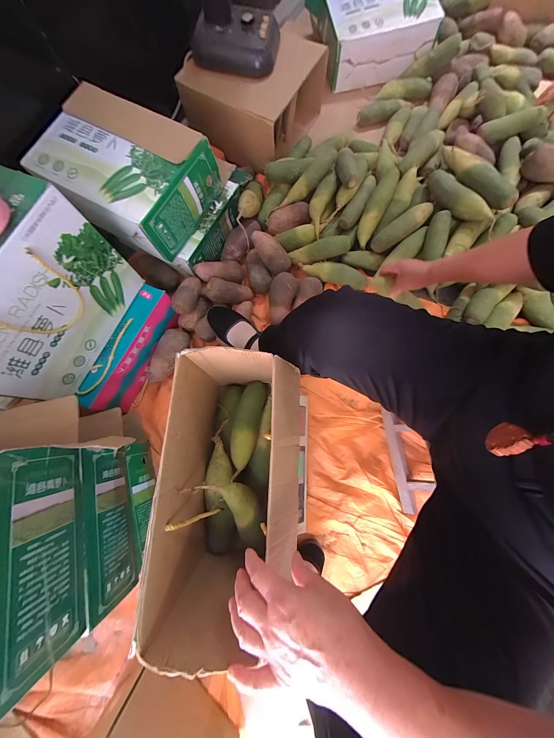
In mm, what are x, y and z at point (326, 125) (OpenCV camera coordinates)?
(182, -892, 908)

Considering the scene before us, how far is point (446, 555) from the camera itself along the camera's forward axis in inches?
14.22

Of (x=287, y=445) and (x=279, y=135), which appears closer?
(x=287, y=445)

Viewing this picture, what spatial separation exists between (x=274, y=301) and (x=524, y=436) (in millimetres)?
599

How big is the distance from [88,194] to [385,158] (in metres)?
0.824

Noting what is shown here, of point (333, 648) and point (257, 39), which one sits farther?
point (257, 39)

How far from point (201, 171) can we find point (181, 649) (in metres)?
0.859

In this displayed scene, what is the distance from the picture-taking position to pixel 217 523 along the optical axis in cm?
49.1

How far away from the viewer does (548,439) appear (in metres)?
0.210

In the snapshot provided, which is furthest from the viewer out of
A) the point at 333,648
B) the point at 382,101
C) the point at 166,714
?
the point at 382,101

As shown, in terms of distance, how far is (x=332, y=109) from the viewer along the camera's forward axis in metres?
0.959

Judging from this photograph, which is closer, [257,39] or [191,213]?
[191,213]

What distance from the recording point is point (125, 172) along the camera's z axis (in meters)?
0.553

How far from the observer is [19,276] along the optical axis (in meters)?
0.406

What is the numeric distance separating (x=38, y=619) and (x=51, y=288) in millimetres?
495

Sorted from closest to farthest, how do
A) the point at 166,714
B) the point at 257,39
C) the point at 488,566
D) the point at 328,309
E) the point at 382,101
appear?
the point at 328,309 < the point at 488,566 < the point at 166,714 < the point at 257,39 < the point at 382,101

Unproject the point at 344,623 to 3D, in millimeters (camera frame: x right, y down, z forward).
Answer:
(57, 213, 208)

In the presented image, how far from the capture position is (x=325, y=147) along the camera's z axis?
84.4cm

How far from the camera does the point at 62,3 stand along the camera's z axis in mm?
635

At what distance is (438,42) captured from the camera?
2.831 ft

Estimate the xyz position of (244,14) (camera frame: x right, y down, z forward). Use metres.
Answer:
(-0.094, -1.019, 0.713)

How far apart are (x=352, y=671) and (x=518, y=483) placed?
249 mm

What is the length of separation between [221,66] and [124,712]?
5.163 ft
